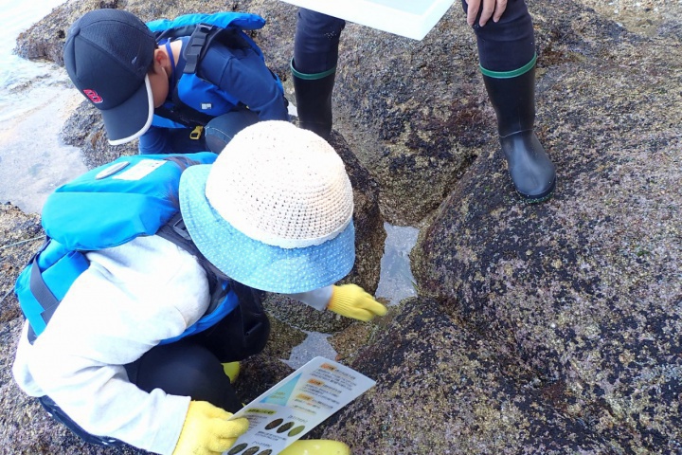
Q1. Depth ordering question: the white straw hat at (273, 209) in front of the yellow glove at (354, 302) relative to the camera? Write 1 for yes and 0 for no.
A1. 1

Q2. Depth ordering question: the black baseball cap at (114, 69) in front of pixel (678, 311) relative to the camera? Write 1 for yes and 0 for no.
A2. 0

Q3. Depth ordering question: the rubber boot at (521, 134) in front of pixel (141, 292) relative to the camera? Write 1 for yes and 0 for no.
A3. 0

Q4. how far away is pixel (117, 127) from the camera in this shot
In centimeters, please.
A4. 173.8 centimeters.

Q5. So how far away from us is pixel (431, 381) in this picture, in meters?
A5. 1.443 meters.

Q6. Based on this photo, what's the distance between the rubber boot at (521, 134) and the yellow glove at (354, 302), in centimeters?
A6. 49.2 centimeters.

